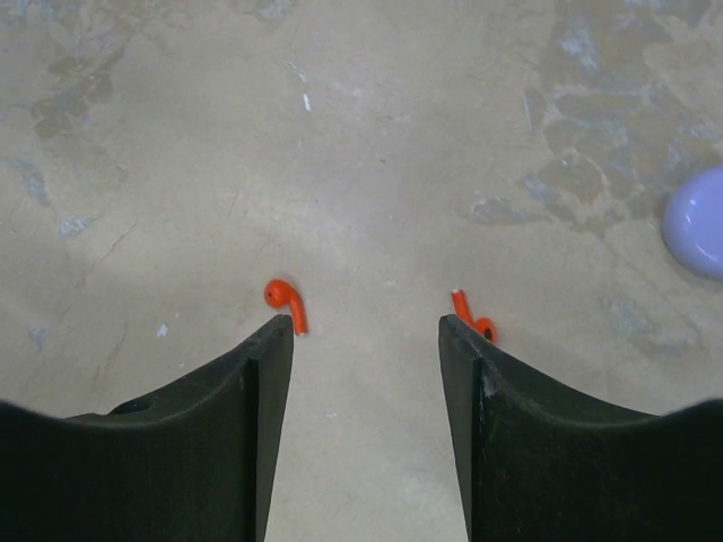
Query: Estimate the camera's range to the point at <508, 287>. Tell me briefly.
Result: Maybe 8.6 inches.
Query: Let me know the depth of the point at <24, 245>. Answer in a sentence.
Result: It's 10.6 inches away.
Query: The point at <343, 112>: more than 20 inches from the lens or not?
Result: Nope
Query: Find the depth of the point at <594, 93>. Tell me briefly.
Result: Looks like 8.4 inches.
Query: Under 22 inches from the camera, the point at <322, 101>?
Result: Yep
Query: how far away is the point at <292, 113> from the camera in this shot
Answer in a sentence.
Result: That's 9.4 inches.
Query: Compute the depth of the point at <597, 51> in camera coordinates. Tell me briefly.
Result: Close to 8.4 inches.
